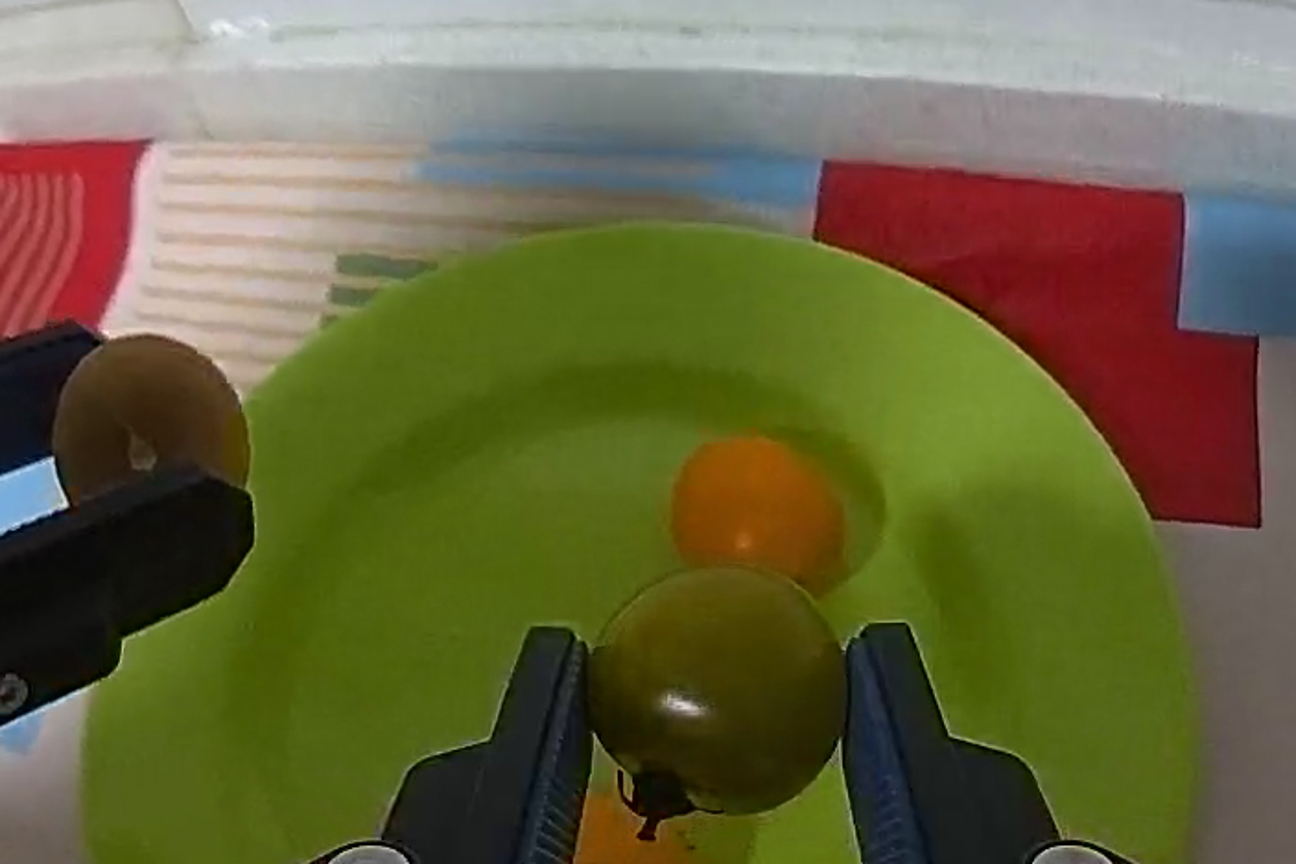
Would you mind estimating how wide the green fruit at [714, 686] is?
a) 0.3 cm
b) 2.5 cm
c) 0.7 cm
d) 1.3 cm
b
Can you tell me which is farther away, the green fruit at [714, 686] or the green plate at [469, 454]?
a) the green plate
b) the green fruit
a
